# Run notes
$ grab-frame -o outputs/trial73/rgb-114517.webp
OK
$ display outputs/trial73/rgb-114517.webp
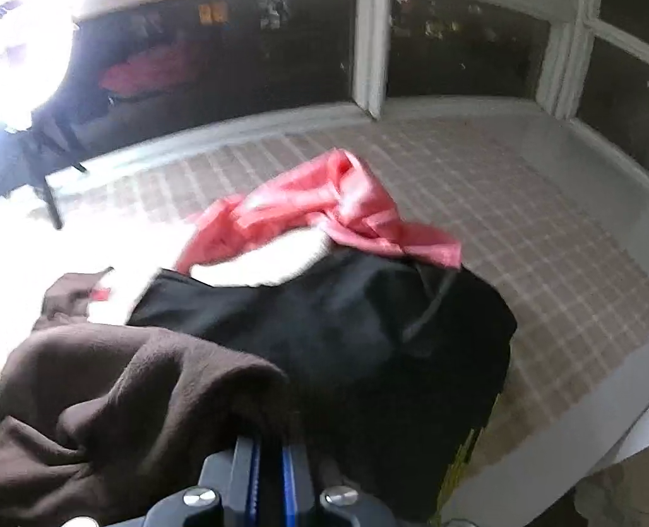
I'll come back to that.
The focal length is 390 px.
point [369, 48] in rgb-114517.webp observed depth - 708 mm.
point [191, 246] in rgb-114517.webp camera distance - 343 mm.
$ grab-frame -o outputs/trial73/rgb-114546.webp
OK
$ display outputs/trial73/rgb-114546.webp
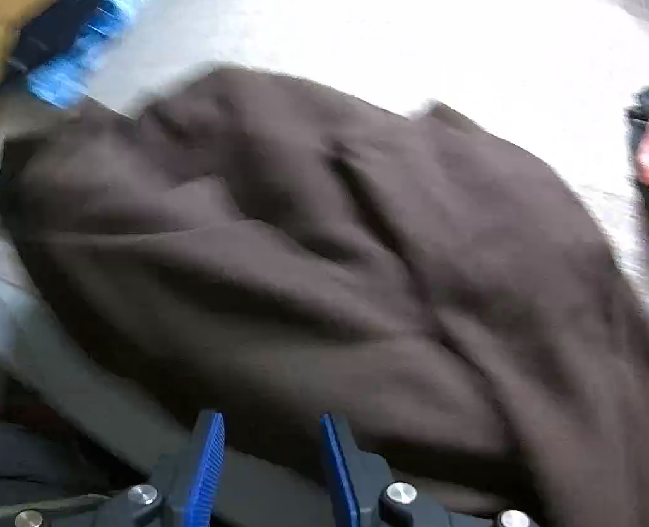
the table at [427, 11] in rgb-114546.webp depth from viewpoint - 275 mm.
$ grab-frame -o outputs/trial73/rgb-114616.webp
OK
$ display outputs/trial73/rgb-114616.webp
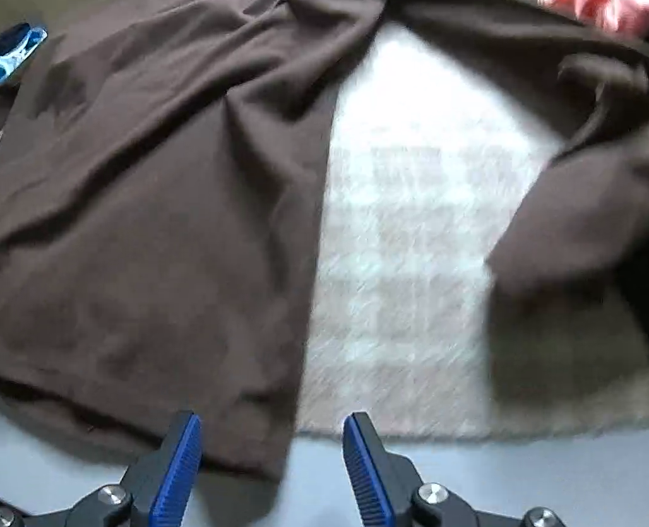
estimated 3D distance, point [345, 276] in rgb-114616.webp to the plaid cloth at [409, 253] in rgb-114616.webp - 33 mm.
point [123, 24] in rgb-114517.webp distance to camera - 507 mm.
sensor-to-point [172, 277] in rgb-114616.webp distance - 187 mm.
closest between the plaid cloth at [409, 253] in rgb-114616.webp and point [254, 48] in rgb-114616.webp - The plaid cloth at [409, 253] in rgb-114616.webp.
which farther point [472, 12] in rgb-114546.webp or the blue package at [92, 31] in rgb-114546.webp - The blue package at [92, 31] in rgb-114546.webp.
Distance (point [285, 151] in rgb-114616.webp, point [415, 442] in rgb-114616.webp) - 158 mm.
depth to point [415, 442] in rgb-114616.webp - 145 mm.
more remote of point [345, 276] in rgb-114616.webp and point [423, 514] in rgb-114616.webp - Point [345, 276] in rgb-114616.webp.
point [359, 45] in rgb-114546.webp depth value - 273 mm.
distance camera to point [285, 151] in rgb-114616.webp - 208 mm.
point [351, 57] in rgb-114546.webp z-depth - 270 mm.
